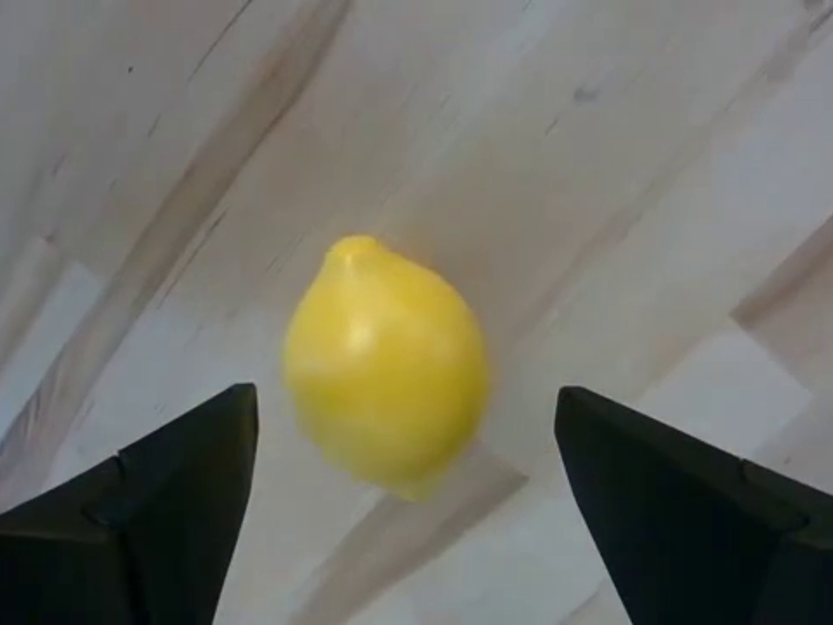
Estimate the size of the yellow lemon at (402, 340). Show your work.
True span ≈ 4.4 cm
Endpoints: (334, 463), (440, 274)
Apparent span = √((440 − 334)² + (463 − 274)²) = 217 px
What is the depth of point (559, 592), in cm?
18.2
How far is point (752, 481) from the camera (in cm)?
6.6
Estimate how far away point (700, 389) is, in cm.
15.7
